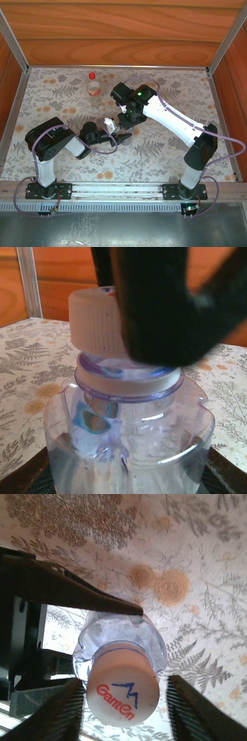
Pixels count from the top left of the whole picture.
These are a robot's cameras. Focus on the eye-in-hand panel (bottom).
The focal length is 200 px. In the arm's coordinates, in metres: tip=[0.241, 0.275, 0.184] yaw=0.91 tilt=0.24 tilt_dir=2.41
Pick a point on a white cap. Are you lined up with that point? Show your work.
White cap: pixel (122, 694)
Going straight down, the gripper lands at: (126, 686)
Offset right in the image: about -0.002 m
Offset up in the image: about 0.003 m
Image right, in the arm's axes = (cos(yaw), sin(yaw)) = (cos(0.91), sin(0.91)) = (0.614, 0.790)
Image up, in the arm's axes = (-sin(yaw), cos(yaw)) = (-0.790, 0.614)
Move = offset right * image right + offset up * image up = -0.002 * (0.614, 0.790) + 0.003 * (-0.790, 0.614) = (-0.004, 0.000) m
Target = tip + move = (0.241, 0.275) + (-0.004, 0.000) = (0.237, 0.275) m
Length of the move = sqrt((-0.004)^2 + 0.000^2) = 0.004 m
Lined up (within 0.02 m)? 0.004 < 0.02, so yes
